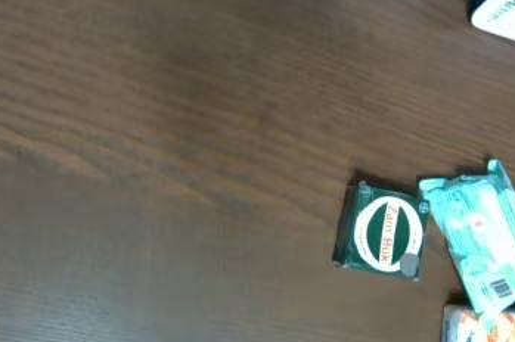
Which direction, right or left as seen in the image, should the dark green packet at (384, 215) be nudged to get it closer to the small blue-green packet at (506, 267)? right
Suppose the dark green packet at (384, 215) is moved to where the small blue-green packet at (506, 267) now sits. Which way does it go in the image, left or right? right
